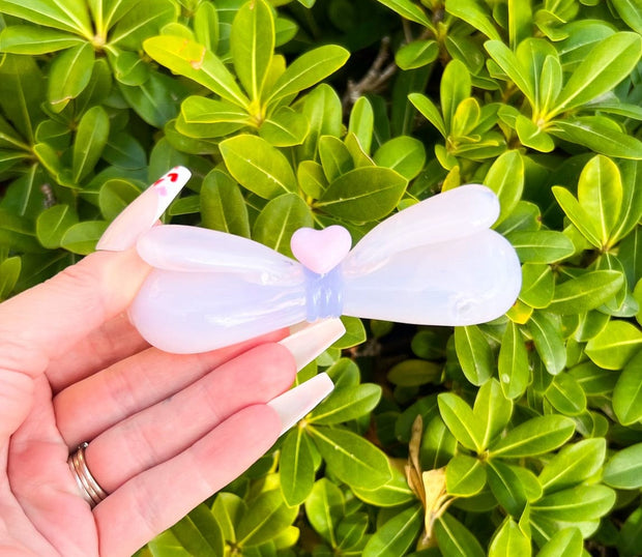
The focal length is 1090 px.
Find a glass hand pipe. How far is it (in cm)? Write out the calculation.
Location: (328, 274)
Edge pixels: (133, 302), (515, 253)
Size in pixels = sqrt((515 - 133)^2 + (302 - 253)^2) = 385 px
Real size ≈ 11.0 cm
Distance = focal length * real size / size in pixels = 1090 * 11.0 / 385 = 31.1 cm
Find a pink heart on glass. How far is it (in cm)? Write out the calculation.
Location: (321, 247)
Edge pixels: (292, 250), (351, 244)
Size in pixels = sqrt((351 - 292)^2 + (250 - 244)^2) = 59 px
Real size ≈ 1.6 cm
Distance = focal length * real size / size in pixels = 1090 * 1.6 / 59 = 29.6 cm
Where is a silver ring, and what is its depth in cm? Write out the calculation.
Location: (85, 477)
Edge pixels: (76, 449), (95, 505)
Size in pixels = sqrt((95 - 76)^2 + (505 - 449)^2) = 59 px
Real size ≈ 1.9 cm
Distance = focal length * real size / size in pixels = 1090 * 1.9 / 59 = 35.1 cm
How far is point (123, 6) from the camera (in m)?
0.346
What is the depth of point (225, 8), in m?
0.362
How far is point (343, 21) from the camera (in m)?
0.405
